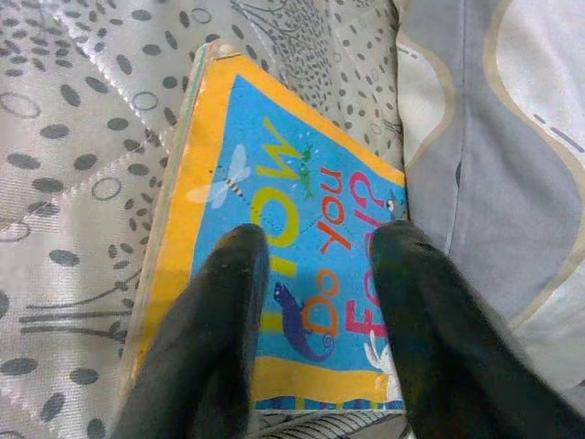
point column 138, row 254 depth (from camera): 14cm
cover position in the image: column 303, row 247
